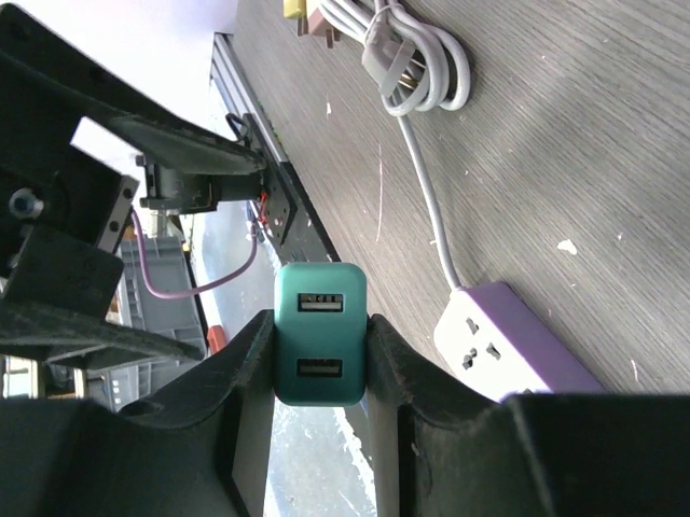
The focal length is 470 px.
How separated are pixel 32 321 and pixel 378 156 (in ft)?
0.90

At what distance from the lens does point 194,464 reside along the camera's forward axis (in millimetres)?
55

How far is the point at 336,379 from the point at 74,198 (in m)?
0.18

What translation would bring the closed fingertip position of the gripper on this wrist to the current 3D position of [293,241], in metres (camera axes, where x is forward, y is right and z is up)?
(0.400, -0.053, 0.039)

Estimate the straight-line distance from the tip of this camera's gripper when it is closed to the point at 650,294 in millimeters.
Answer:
152

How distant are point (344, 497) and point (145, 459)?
0.52m

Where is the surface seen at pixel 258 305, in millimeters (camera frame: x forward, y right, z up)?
(697, -131, -71)

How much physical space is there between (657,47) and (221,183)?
0.46 m

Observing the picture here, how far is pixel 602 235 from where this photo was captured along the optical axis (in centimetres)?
22.2

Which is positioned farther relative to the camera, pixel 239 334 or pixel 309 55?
pixel 309 55

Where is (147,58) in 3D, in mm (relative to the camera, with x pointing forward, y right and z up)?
(741, -319, 323)

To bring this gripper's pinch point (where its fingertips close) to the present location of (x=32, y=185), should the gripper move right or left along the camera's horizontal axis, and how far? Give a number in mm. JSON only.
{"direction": "left", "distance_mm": 136}

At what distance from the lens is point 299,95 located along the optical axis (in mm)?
503

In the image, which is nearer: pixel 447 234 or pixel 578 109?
pixel 578 109

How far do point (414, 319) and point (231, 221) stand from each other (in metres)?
0.51

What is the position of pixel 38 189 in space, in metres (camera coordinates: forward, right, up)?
(0.213, -0.144, 0.033)

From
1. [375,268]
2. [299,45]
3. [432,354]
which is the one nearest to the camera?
[432,354]

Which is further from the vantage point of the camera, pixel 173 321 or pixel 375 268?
pixel 173 321

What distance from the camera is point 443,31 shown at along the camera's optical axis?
286 mm

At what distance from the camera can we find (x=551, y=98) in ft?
0.78

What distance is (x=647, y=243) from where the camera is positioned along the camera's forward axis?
0.670 feet

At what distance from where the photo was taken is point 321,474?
0.55 m

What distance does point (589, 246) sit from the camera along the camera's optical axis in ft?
0.75

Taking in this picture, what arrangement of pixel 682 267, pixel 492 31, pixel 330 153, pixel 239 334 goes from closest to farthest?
pixel 239 334 → pixel 682 267 → pixel 492 31 → pixel 330 153

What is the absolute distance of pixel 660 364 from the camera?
20.5 cm

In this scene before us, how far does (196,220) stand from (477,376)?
901mm

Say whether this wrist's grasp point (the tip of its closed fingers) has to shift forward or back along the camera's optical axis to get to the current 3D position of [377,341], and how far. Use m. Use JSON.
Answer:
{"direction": "back", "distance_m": 0.035}
